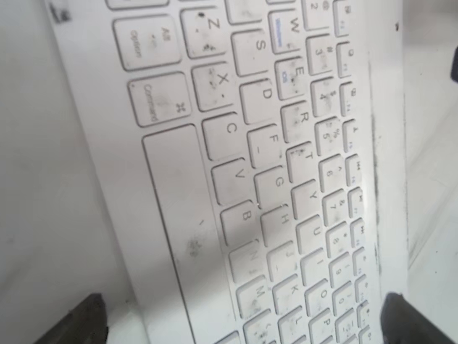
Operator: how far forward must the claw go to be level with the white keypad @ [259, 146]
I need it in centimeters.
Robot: Roughly 3.9cm ahead of the tips.
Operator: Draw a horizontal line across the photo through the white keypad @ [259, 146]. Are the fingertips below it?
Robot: Yes.
